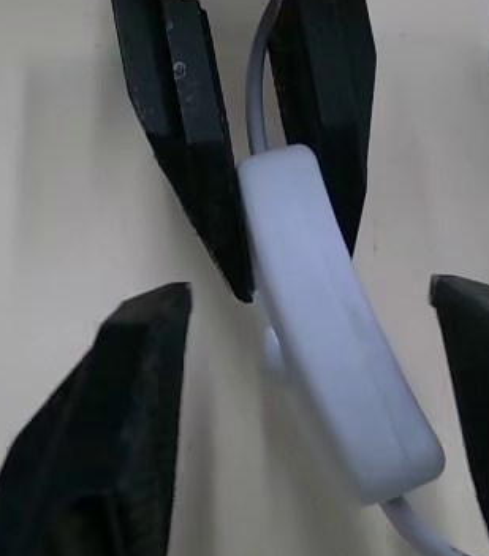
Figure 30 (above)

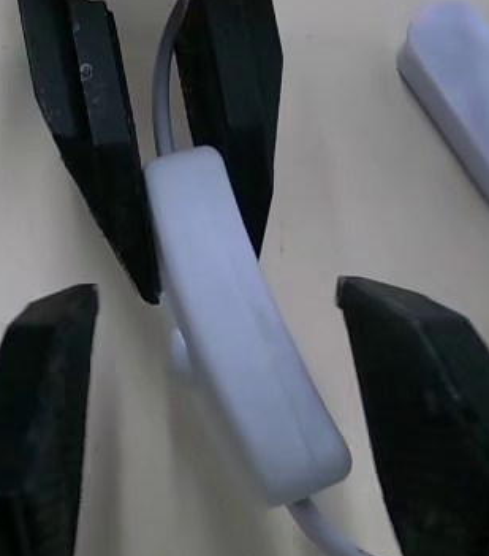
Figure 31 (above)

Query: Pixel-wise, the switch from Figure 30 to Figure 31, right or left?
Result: Left
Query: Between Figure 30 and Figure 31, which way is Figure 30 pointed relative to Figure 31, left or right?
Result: Left
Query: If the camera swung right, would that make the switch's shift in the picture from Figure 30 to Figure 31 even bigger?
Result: Yes
